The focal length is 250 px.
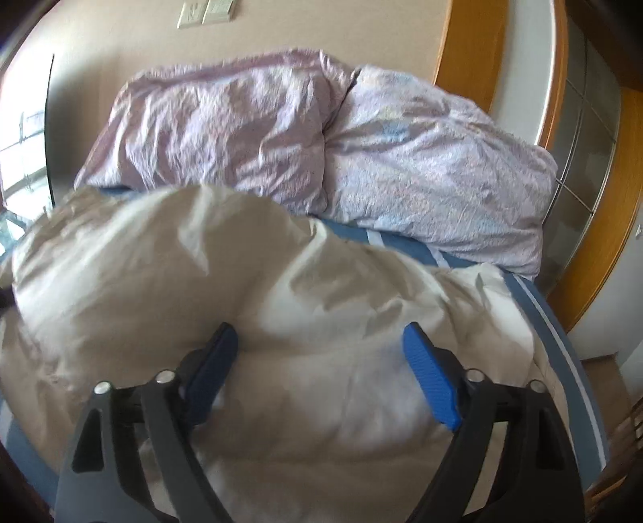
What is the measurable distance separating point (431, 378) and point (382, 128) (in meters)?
0.432

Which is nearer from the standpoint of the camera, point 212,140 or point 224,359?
point 224,359

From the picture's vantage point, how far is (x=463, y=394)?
0.211 feet

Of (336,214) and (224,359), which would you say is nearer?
(224,359)

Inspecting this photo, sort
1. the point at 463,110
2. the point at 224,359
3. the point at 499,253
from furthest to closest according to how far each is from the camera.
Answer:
the point at 499,253 → the point at 463,110 → the point at 224,359

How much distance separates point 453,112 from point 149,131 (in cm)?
60.0

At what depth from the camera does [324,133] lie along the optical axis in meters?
0.442

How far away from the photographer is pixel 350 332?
0.125m

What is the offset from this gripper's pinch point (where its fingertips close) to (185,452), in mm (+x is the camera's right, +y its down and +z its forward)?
(-33, 9, -90)

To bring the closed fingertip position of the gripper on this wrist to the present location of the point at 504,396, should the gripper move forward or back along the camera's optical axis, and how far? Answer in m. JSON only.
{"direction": "back", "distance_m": 0.070}

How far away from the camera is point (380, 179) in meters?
0.402

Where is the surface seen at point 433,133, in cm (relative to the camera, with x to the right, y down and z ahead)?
(20.5, -23.6, 37.1)

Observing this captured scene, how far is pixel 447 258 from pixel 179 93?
643mm

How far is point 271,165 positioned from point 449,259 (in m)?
0.370

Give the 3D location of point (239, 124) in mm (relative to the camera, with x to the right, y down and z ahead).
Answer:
(-140, -241, 363)

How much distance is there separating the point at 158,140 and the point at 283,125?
24.8 cm

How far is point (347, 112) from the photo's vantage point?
40.6cm

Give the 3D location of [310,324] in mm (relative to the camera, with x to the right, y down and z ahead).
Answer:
(-5, 31, 120)

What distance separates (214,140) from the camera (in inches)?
14.23

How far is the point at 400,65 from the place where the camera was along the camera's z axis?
40.2cm

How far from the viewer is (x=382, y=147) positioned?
0.416 metres

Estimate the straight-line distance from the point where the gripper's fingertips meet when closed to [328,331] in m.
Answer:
0.008

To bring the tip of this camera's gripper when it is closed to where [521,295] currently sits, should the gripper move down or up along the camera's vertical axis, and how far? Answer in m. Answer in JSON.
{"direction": "down", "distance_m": 0.031}

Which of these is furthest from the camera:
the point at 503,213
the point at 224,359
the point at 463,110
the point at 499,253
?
the point at 499,253

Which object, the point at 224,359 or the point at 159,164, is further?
the point at 159,164

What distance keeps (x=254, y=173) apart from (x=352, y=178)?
17.0cm

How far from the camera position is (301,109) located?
1.216 feet
